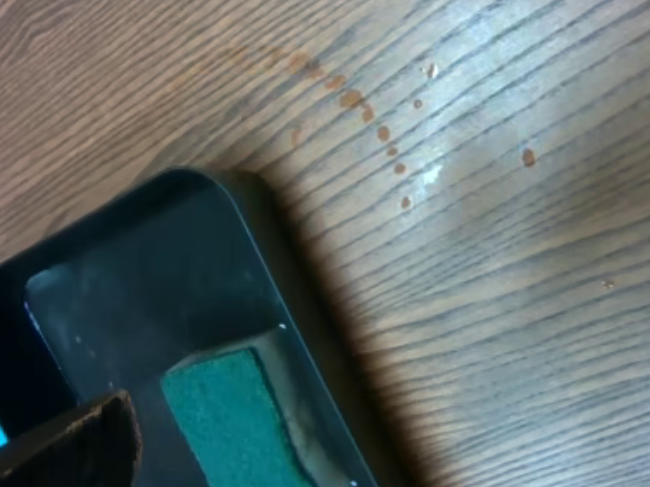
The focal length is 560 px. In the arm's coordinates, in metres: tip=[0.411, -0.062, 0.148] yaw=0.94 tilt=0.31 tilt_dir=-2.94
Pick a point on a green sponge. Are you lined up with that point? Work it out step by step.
Green sponge: at (218, 392)
Going straight down, the gripper lands at: (486, 221)
Gap right in the image ≈ -0.119 m
Gap up in the image ≈ -0.082 m
Image right, in the arm's axes = (cos(yaw), sin(yaw)) = (cos(0.94), sin(0.94)) = (0.590, 0.808)
Image up, in the arm's axes = (-sin(yaw), cos(yaw)) = (-0.808, 0.590)
Move = gap right × image right + gap up × image up = -0.119 × (0.590, 0.808) + (-0.082) × (-0.808, 0.590) = (-0.004, -0.145) m
New position = tip + move = (0.411, -0.062) + (-0.004, -0.145) = (0.407, -0.207) m
Length of the move = √((-0.004)² + (-0.145)²) = 0.145 m
Lined up (within 0.02 m)? 0.145 ≥ 0.02, so no
